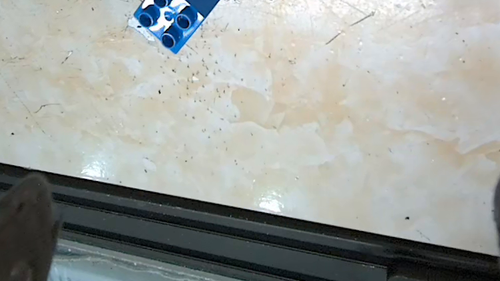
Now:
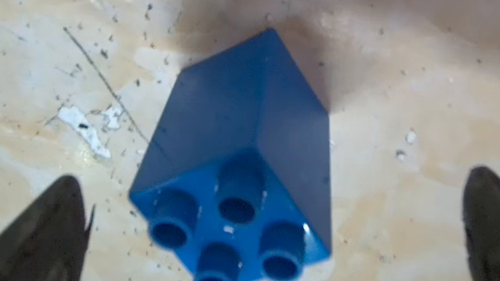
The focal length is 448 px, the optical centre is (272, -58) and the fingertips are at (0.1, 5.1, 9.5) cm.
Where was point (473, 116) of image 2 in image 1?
out of view
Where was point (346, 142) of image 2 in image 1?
out of view
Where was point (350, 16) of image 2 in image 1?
out of view
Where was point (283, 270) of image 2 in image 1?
[184, 23]
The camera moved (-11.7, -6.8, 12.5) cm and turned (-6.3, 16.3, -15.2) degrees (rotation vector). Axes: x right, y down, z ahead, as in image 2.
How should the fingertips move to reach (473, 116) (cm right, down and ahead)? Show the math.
Same point in image 1: out of view, so can't triangulate
Depth ≈ 12.3 cm
Right of the camera ≈ 5.6 cm
Down from the camera ≈ 4.5 cm
From the fingertips = (right, down, depth) − fingertips = (5.6, 4.5, 12.3) − (0.1, 5.1, 9.5) = (5.5, -0.6, 2.8) cm
Between the fingers? no
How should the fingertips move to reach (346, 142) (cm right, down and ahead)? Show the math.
Same point in image 1: out of view, so can't triangulate
Depth ≈ 13.1 cm
Right of the camera ≈ 2.2 cm
Down from the camera ≈ 5.5 cm
From the fingertips = (right, down, depth) − fingertips = (2.2, 5.5, 13.1) − (0.1, 5.1, 9.5) = (2.1, 0.4, 3.6) cm
Between the fingers? no
